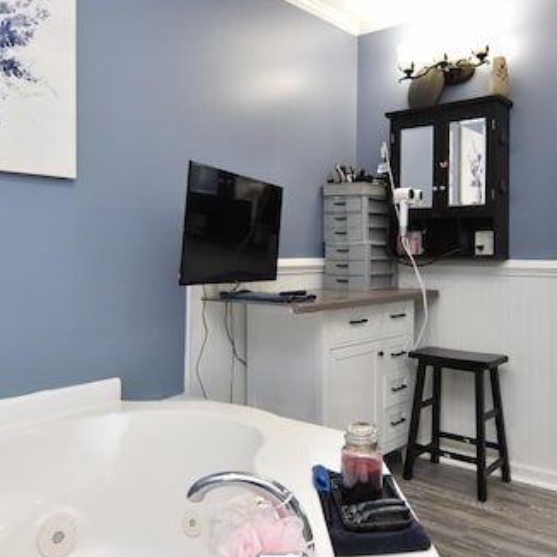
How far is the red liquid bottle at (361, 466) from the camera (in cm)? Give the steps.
Edges: (361, 421), (361, 501)
True size ≈ 18.0 cm
Apparent size = 501 − 421 = 80 px
Focal length ≈ 610 px
Depth = focal length × true size / apparent size = 610 × 18.0 / 80 = 137.2 cm
